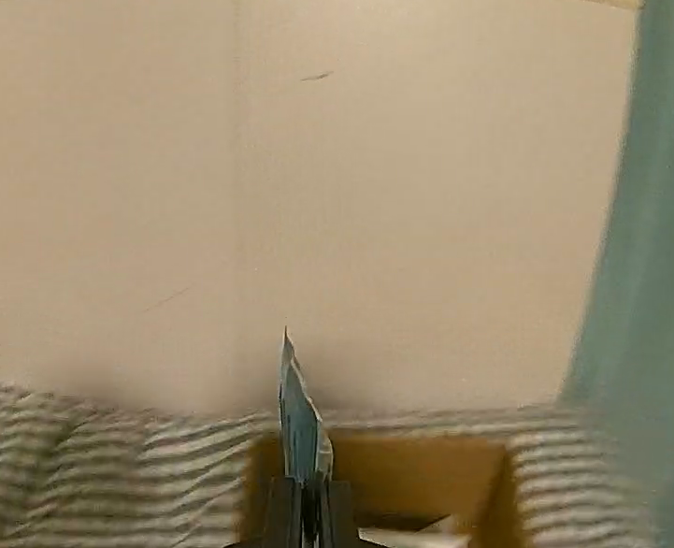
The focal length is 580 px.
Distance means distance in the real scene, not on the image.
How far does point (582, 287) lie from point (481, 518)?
0.768 ft

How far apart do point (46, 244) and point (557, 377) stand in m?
0.514

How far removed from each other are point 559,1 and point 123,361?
0.511 meters

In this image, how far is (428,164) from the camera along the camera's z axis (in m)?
0.459

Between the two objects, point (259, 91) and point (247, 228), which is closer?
point (259, 91)

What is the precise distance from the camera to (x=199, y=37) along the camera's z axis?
0.412m

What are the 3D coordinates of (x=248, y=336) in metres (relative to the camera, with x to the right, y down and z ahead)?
(-0.082, 0.057, 0.529)

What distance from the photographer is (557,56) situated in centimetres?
41.6

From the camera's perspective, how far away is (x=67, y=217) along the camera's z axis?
0.475 meters

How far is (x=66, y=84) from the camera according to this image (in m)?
0.423

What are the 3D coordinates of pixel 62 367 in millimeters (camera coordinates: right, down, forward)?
(-284, 92, 544)

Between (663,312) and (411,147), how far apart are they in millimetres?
353

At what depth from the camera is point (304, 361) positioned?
54.1cm

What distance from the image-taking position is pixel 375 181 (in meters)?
0.466

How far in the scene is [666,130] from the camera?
0.465 meters

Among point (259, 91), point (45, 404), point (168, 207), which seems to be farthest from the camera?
point (45, 404)

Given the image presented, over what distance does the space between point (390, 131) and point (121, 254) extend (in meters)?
0.256

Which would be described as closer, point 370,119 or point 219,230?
point 370,119

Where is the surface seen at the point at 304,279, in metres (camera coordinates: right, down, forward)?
(-0.028, 0.004, 0.504)

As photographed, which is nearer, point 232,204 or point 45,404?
point 232,204

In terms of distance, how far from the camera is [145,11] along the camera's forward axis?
15.78 inches

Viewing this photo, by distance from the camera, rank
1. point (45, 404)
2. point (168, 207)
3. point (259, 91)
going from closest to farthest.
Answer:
point (259, 91)
point (168, 207)
point (45, 404)

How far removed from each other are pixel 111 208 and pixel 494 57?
339 millimetres
